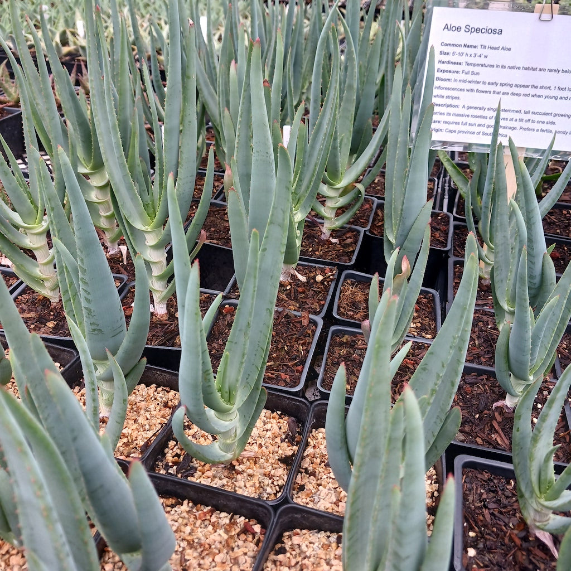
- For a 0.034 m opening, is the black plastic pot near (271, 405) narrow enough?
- Nope.
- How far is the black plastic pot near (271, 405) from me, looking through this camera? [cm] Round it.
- 58 cm.
